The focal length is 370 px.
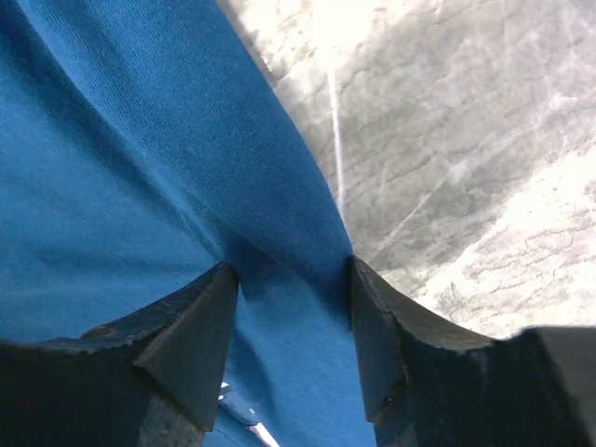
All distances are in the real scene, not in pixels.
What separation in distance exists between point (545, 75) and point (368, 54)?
5.5 centimetres

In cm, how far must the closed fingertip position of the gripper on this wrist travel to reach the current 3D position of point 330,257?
1.7

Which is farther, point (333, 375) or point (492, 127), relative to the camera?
point (333, 375)

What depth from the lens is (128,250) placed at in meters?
0.15

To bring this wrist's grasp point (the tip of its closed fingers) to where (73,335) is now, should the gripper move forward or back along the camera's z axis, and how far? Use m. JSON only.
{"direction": "forward", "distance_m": 0.032}

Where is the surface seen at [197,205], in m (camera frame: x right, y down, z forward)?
(-0.040, -0.006, 0.136)

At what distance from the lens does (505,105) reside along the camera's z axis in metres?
0.12

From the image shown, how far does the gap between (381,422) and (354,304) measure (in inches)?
1.95

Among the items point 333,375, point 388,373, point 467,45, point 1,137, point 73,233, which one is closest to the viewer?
point 388,373

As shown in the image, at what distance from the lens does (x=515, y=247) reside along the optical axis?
141 mm

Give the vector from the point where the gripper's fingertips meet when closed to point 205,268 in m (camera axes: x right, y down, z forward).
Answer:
(-0.037, 0.001, 0.004)

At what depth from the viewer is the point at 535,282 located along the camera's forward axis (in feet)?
0.49

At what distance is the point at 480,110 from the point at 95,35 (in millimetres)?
124

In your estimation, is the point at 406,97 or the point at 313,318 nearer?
the point at 406,97

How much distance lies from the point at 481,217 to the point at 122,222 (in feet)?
0.46

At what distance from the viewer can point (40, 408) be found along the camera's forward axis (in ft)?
0.14

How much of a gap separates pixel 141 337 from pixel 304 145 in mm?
82

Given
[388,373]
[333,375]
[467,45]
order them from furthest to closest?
1. [333,375]
2. [467,45]
3. [388,373]

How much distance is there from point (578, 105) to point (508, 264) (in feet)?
0.20

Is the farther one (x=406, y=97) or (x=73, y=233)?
(x=73, y=233)

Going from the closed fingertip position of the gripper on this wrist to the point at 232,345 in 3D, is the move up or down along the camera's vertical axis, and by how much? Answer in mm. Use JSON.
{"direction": "down", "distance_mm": 39}

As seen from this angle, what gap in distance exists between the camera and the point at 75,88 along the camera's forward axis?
0.12 meters

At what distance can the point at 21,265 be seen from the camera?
161 mm

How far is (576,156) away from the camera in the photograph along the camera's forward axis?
123 mm

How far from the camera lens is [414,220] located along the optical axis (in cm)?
13.9

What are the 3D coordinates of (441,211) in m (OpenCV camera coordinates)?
(0.051, -0.004, 0.137)

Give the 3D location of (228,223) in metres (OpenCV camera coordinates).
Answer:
(-0.029, 0.001, 0.136)
